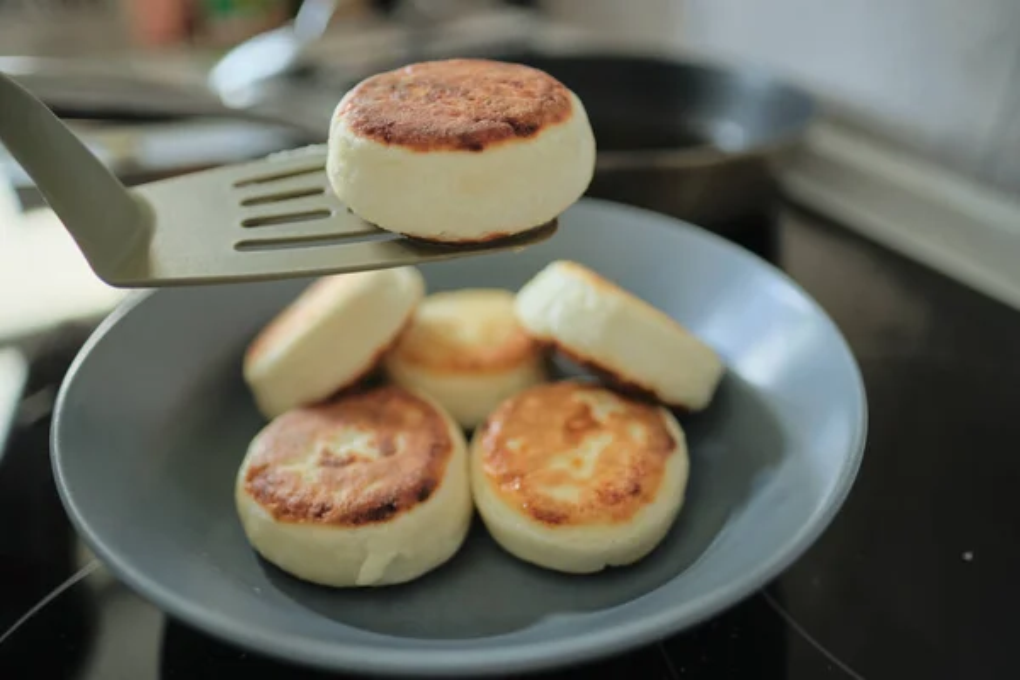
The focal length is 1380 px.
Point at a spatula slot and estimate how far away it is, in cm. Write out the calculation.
Position in the image: (310, 242)
Opposite edges: (235, 247), (400, 237)
Size in the image = √((400 - 235)² + (247 - 237)²) = 165 px
Real size ≈ 4.3 cm
Distance = focal length · real size / size in the image = 1380 · 4.3 / 165 = 36.0 cm
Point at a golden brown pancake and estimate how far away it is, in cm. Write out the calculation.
Position in the image: (456, 104)
Opposite edges: (337, 111), (570, 99)
Size in the image = √((570 - 337)² + (111 - 99)²) = 233 px
Real size ≈ 6.1 cm
Distance = focal length · real size / size in the image = 1380 · 6.1 / 233 = 36.1 cm
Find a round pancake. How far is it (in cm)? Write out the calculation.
Position in the image: (459, 148)
Opposite edges: (330, 152), (592, 148)
Size in the image = √((592 - 330)² + (152 - 148)²) = 262 px
Real size ≈ 6.6 cm
Distance = focal length · real size / size in the image = 1380 · 6.6 / 262 = 34.8 cm
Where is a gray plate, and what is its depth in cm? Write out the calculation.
Position in the image: (481, 600)
Opposite edges: (67, 498), (862, 437)
Size in the image = √((862 - 67)² + (498 - 437)²) = 797 px
Real size ≈ 22.1 cm
Distance = focal length · real size / size in the image = 1380 · 22.1 / 797 = 38.3 cm
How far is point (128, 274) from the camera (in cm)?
33.9
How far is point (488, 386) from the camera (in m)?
0.43
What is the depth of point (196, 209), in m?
0.37
